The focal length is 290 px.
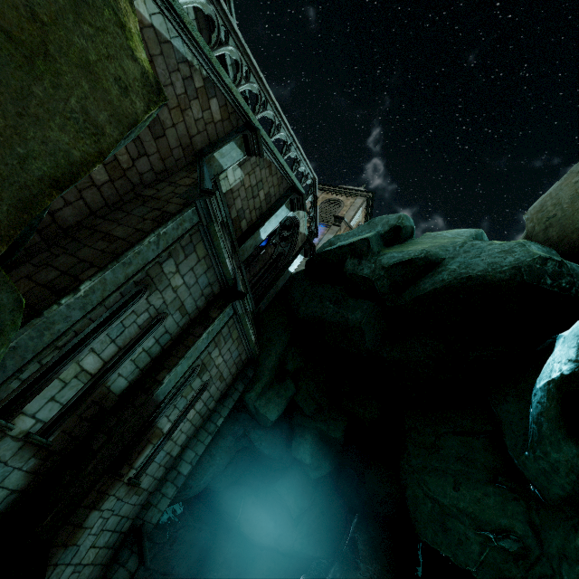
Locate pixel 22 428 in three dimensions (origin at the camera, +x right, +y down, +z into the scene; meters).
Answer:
(-4.42, 2.29, 4.78)

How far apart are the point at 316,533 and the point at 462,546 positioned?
8.57m

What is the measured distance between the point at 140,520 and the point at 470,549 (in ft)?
28.8

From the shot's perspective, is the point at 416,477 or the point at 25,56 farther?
the point at 416,477

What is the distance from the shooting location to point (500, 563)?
22.1ft

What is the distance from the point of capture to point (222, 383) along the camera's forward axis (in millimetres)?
10078

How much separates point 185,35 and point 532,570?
13.8 meters

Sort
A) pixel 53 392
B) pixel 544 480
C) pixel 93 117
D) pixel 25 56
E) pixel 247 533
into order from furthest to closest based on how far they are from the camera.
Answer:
pixel 247 533
pixel 544 480
pixel 53 392
pixel 93 117
pixel 25 56

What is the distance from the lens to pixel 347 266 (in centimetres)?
1060

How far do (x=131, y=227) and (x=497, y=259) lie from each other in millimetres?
8661

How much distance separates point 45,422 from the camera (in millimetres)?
5094

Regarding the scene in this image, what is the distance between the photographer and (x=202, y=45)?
6.52 m

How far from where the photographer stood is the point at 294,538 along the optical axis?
523 inches

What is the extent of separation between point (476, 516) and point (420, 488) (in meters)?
1.76

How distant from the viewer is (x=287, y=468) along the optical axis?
13766mm

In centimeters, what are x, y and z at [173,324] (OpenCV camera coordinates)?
(-287, 86, 715)

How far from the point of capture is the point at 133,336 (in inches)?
244

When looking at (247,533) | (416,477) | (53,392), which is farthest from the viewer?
(247,533)

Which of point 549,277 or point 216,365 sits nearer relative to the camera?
point 549,277

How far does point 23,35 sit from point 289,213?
11.0m

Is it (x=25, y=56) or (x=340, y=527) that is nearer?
(x=25, y=56)

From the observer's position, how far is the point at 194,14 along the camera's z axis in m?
8.98

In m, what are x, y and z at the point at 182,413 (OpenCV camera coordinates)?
(-3.23, 3.74, 8.71)
